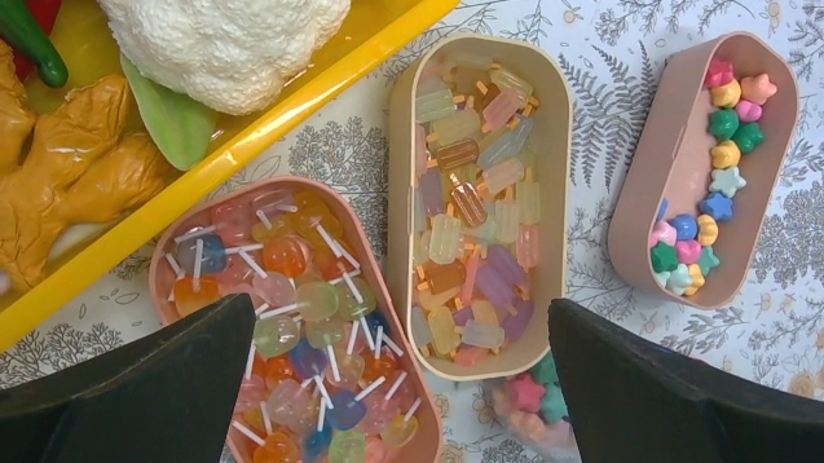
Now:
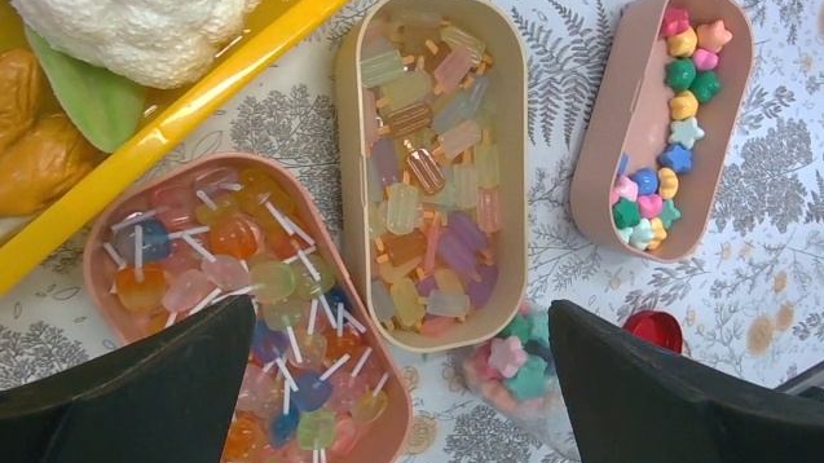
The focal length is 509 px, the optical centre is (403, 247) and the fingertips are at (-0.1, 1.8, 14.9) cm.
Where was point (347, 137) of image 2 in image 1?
[397, 168]
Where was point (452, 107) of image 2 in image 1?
[497, 145]
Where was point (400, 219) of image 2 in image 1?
[442, 249]
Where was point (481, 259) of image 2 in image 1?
[518, 293]
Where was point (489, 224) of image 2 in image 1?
[527, 259]
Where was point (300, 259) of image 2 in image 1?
[345, 281]
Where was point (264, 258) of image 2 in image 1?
[311, 277]
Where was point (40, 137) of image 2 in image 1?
[123, 153]
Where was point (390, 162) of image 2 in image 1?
[435, 194]
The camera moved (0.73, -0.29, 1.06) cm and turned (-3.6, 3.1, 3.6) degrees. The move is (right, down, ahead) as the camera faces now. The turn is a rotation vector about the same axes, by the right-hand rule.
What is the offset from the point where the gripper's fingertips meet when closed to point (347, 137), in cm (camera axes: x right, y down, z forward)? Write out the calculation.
Match in image 1: (397, 168)
Lens distortion: small
Without the rotation = (397, 168) rotated by (3.6, -3.1, -3.6) degrees = (363, 136)
Parallax in x = 363 - 347 = 16 px
Pixels from centre = 363 - 403 = -40 px
Depth = (focal length * move right - pixels from centre * move ahead) / parallax = (509 * 0.73 - (-40) * 1.06) / 16 = (371.57 - (-42.4)) / 16 = 413.97 / 16 = 25.9 cm
Right of the camera = (x - centre x) * depth / focal length = (347 - 403) * 25.9 / 509 = -2.8 cm
Down from the camera = (y - centre y) * depth / focal length = (137 - 247) * 25.9 / 509 = -5.6 cm
Offset = (right, down, depth) - fingertips = (-2.8, -5.6, 25.9) - (-0.1, 1.8, 14.9) = (-2.7, -7.4, 11.0) cm
Between the fingers? no
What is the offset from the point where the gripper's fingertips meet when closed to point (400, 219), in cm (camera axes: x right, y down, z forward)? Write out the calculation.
Match in image 1: (442, 249)
Lens distortion: small
Without the rotation = (442, 249) rotated by (3.6, -3.1, -3.6) degrees = (413, 215)
Parallax in x = 413 - 400 = 13 px
Pixels from centre = 413 - 403 = 10 px
Depth = (focal length * move right - pixels from centre * move ahead) / parallax = (509 * 0.73 - 10 * 1.06) / 13 = (371.57 - 10.6) / 13 = 360.97 / 13 = 27.8 cm
Right of the camera = (x - centre x) * depth / focal length = (400 - 403) * 27.8 / 509 = -0.2 cm
Down from the camera = (y - centre y) * depth / focal length = (219 - 247) * 27.8 / 509 = -1.5 cm
Offset = (right, down, depth) - fingertips = (-0.2, -1.5, 27.8) - (-0.1, 1.8, 14.9) = (-0.1, -3.3, 12.9) cm
Between the fingers? no
